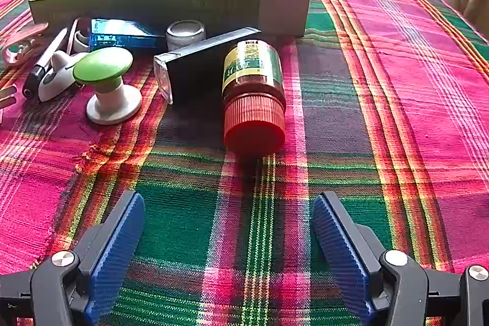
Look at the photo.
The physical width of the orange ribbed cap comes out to 1 inch.
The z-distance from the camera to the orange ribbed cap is 5 inches.
